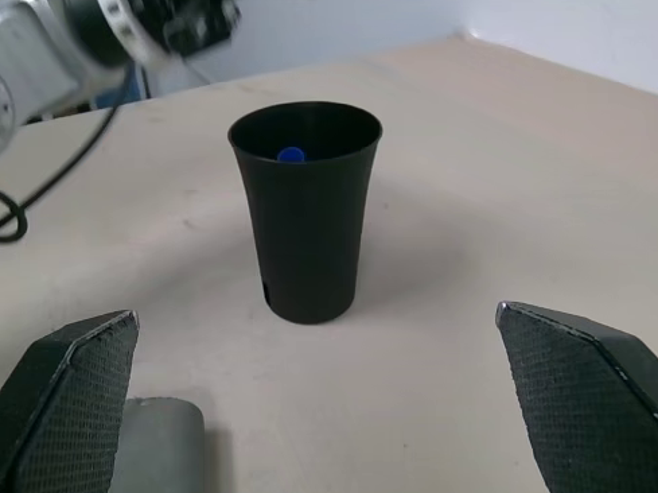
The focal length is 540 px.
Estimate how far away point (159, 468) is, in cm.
24.0
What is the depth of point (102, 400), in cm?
8.4
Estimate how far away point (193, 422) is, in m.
0.26
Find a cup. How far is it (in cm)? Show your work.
Location: (299, 247)
Opposite edges: (298, 103), (345, 312)
Apparent size = √((345 − 298)² + (312 − 103)²) = 214 px
Physical size ≈ 12.8 cm
Distance = focal length × physical size ÷ apparent size = 540 × 12.8 ÷ 214 = 32.3 cm
